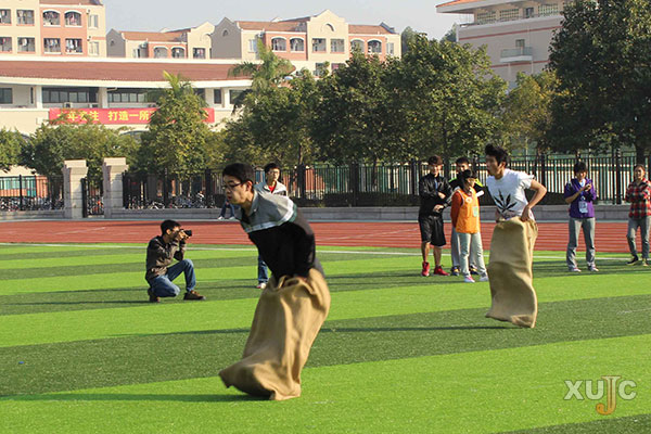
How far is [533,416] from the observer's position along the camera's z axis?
6.67 m

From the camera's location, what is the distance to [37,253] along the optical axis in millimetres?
25406

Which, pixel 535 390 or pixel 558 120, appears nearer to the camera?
pixel 535 390

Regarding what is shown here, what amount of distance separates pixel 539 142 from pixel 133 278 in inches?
1110

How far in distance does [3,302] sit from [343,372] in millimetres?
7713

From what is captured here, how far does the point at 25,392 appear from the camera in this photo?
7.88 m

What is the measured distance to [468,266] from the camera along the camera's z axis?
15.5m

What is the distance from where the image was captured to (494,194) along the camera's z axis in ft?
37.9

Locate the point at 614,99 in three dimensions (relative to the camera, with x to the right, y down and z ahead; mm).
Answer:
(10702, -4357, 38031)

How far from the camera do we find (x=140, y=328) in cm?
1137

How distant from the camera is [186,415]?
6941 millimetres

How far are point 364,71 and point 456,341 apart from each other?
1309 inches

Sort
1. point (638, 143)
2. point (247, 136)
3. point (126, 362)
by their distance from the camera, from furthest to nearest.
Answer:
1. point (247, 136)
2. point (638, 143)
3. point (126, 362)

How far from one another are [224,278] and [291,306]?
10153mm

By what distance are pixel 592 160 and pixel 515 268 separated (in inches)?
947

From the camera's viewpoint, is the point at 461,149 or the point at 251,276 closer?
the point at 251,276

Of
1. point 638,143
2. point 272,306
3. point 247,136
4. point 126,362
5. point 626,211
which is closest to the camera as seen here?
point 272,306

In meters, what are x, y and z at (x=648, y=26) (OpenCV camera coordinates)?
(11.73, -6.92, 37.34)

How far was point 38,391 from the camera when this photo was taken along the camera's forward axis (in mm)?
7906

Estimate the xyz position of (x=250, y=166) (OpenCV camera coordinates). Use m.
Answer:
(-0.55, -0.37, 7.55)

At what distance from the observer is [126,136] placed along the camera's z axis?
6812cm

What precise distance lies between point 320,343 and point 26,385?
9.53 ft
